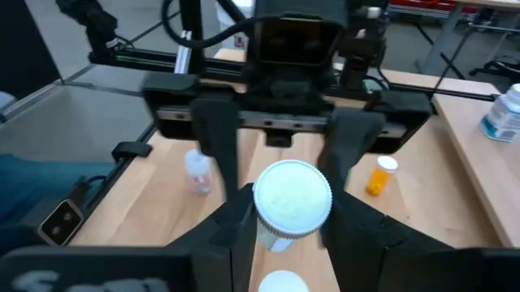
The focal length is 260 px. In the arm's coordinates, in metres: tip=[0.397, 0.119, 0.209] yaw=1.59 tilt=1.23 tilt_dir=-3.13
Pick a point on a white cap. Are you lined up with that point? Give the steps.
White cap: at (293, 199)
Spot straight below the gripper: (286, 191)
Error right in the picture ≈ 0.001 m
Error up in the picture ≈ -0.014 m
Picture right, in the arm's axes = (cos(yaw), sin(yaw)) = (cos(1.59), sin(1.59)) = (-0.019, 1.000)
Picture up, in the arm's axes = (-sin(yaw), cos(yaw)) = (-1.000, -0.019)
Move = error right * picture right + error up * picture up = 0.001 * (-0.019, 1.000) + (-0.014) * (-1.000, -0.019) = (0.014, 0.001) m
Target = tip + move = (0.397, 0.119) + (0.014, 0.001) = (0.411, 0.120) m
Length of the move = sqrt(0.014^2 + 0.001^2) = 0.014 m
Lined up (within 0.02 m)? 0.014 < 0.02, so yes
